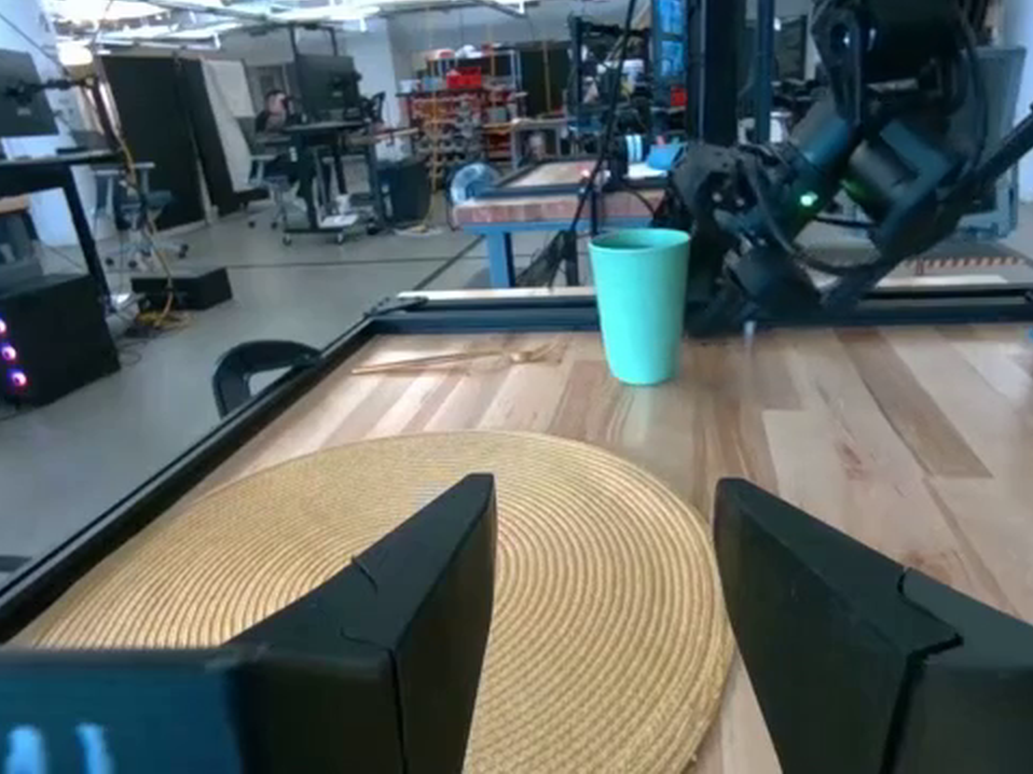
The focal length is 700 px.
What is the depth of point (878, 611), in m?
0.067
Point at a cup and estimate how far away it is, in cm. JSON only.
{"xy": [639, 257], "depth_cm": 55.9}
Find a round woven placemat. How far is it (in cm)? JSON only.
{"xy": [609, 643], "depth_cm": 32.5}
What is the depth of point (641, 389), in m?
0.605
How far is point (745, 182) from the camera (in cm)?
50.7
